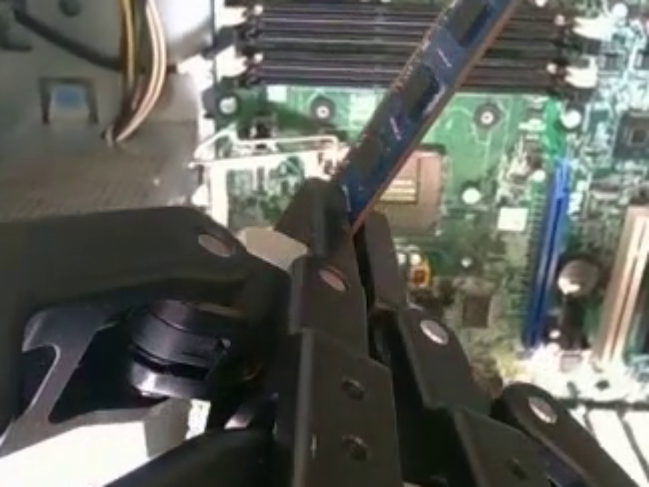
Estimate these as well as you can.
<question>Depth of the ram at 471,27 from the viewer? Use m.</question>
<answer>About 0.143 m.</answer>
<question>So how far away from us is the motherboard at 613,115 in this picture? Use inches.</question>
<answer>About 14.2 in.</answer>
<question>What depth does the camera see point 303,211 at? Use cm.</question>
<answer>Depth: 14.7 cm.</answer>
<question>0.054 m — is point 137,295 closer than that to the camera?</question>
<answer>no</answer>
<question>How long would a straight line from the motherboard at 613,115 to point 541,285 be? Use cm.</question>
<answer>Estimated: 8.9 cm.</answer>
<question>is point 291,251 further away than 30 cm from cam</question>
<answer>no</answer>
